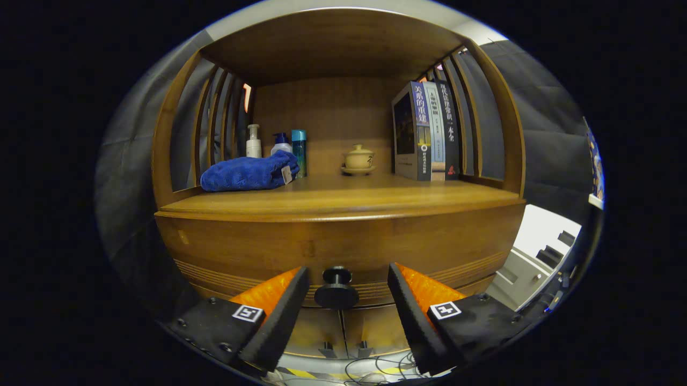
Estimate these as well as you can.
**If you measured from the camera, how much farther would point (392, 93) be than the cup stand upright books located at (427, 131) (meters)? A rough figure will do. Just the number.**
0.18

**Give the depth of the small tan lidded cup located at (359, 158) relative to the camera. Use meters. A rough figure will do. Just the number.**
0.44

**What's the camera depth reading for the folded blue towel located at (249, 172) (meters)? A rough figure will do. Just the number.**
0.27

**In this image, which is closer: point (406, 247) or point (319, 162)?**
point (406, 247)

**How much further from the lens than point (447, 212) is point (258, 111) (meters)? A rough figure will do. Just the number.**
0.32

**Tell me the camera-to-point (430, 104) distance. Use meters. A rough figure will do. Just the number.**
0.30

